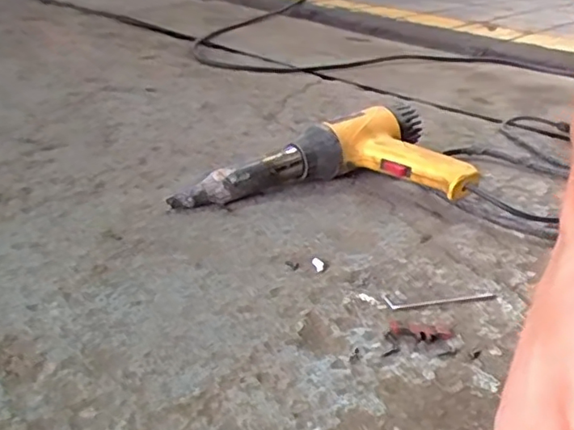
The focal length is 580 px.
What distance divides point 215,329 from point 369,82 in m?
0.793

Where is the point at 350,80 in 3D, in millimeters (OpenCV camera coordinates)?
(119, -253, 1102)

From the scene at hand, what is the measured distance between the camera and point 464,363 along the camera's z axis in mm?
375

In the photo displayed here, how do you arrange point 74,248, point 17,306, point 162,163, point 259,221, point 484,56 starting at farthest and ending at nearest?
point 484,56, point 162,163, point 259,221, point 74,248, point 17,306

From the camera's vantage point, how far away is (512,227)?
544 millimetres

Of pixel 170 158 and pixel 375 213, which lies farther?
pixel 170 158

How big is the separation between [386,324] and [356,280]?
6.0cm

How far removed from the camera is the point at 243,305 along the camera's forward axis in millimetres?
413

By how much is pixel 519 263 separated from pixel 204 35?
1042 mm

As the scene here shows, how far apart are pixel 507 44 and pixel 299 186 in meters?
0.957

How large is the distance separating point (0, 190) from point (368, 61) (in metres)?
0.818

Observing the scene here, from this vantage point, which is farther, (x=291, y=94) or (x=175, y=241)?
(x=291, y=94)

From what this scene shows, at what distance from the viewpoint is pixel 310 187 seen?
611mm

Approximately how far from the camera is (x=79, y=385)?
0.333 m

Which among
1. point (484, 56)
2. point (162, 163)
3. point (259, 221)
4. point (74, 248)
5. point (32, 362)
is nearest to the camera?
point (32, 362)

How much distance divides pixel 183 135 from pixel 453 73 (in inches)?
25.54

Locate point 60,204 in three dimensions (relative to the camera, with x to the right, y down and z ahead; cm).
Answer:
(-21.1, -0.9, 54.1)

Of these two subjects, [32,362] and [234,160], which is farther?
[234,160]

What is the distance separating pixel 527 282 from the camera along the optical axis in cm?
47.1

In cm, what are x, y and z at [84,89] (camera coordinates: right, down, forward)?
(-32.4, -20.1, 93.2)

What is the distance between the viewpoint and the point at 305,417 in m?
0.324

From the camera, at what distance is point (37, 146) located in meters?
0.676

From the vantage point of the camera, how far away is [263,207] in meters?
0.562
